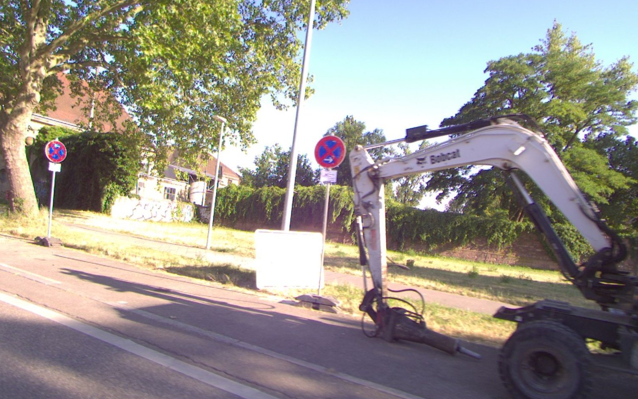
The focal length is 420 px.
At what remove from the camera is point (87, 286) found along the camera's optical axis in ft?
24.3

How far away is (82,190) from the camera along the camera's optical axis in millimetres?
28599

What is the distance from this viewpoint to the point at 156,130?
22713 mm

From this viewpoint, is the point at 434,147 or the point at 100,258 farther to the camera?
the point at 100,258

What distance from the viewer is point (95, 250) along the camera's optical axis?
37.4 feet

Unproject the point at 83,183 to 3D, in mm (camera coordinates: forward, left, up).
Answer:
(28402, 16024, 1039)

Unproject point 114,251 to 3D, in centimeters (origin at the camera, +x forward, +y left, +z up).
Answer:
(1132, 560, -138)

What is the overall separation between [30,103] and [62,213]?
13498 mm

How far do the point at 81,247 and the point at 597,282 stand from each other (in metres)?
12.2

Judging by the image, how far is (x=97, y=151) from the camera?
89.9 ft

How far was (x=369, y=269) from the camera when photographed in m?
6.06

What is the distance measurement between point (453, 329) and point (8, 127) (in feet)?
53.2

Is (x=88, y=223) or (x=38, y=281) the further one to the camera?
(x=88, y=223)

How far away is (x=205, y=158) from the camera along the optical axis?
2228 cm

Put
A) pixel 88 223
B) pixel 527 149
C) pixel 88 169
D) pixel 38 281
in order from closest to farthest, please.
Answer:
pixel 527 149, pixel 38 281, pixel 88 223, pixel 88 169

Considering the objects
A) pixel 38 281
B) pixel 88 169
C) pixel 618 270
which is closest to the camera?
pixel 618 270

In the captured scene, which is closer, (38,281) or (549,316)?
(549,316)

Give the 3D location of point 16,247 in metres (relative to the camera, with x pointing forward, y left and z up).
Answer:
(11.12, 8.17, -1.25)

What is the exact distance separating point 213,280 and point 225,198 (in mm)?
29858

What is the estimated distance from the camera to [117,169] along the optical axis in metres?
27.7

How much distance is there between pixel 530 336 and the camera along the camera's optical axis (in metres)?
4.04

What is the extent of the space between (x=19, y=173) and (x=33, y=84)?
10.3 feet

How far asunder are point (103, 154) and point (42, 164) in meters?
7.68
